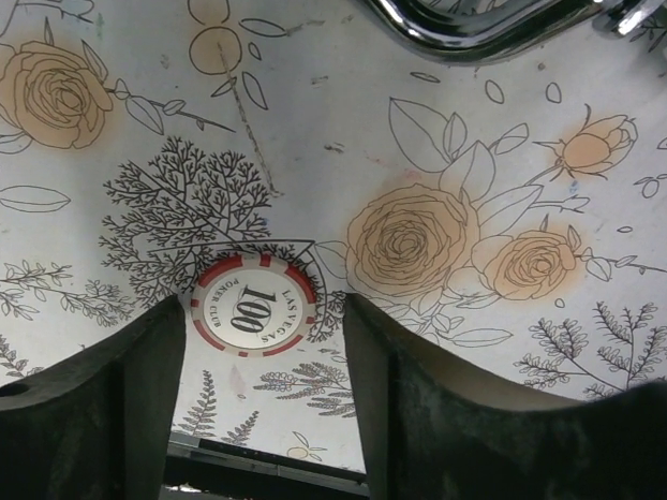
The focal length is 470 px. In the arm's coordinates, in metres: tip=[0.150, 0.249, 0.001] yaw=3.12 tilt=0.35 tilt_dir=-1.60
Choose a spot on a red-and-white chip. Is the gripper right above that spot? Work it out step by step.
Red-and-white chip: at (253, 296)
Going straight down, the gripper lands at: (263, 301)
Error right in the picture ≈ -0.003 m
Error up in the picture ≈ 0.002 m
Picture right, in the arm's axes = (cos(yaw), sin(yaw)) = (cos(3.12), sin(3.12)) = (-1.000, 0.022)
Picture up, in the arm's axes = (-sin(yaw), cos(yaw)) = (-0.022, -1.000)
Move = error right · picture right + error up · picture up = -0.003 · (-1.000, 0.022) + 0.002 · (-0.022, -1.000) = (0.003, -0.002) m
Target = tip + move = (0.150, 0.249) + (0.003, -0.002) = (0.153, 0.247) m
Distance to move = √(0.003² + (-0.002)²) = 0.004 m
Lined up (within 0.02 m)? 0.004 < 0.02, so yes
